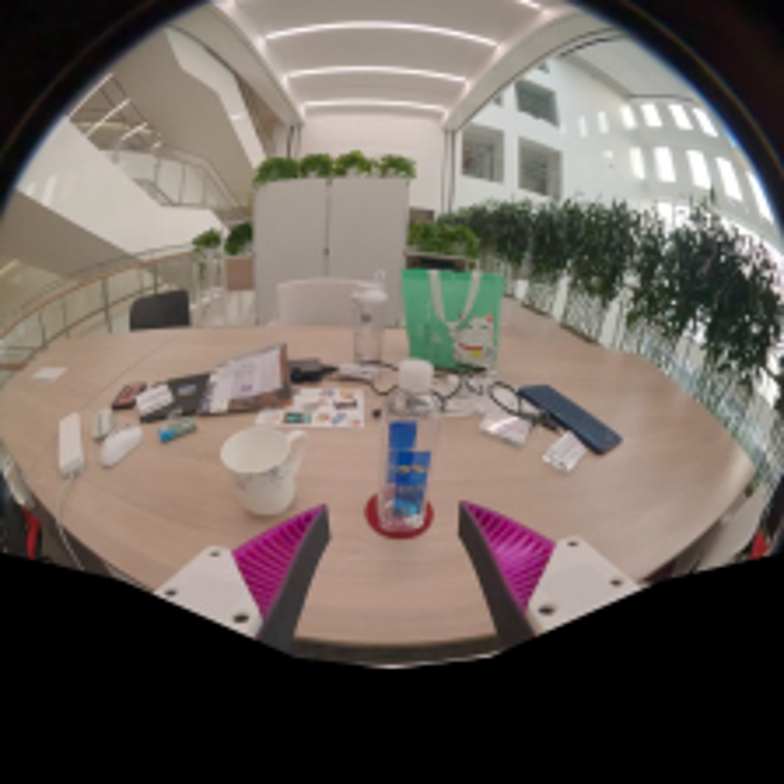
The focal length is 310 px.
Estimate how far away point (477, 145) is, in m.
4.875
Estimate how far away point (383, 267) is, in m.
2.766
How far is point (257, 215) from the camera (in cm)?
232.2
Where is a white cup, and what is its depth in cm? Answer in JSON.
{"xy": [264, 481], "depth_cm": 31.4}
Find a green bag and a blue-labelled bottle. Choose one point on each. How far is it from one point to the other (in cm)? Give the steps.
Green bag: at (453, 320), depth ~ 75.2 cm
Blue-labelled bottle: at (411, 411), depth ~ 26.3 cm
Gap across the image ~ 23.8 cm
Depth gap = 75.2 - 26.3 = 48.9 cm
Straight-line distance = sqrt(gap across the image**2 + depth gap**2) = sqrt(23.8**2 + 48.9**2) = 54.4 cm
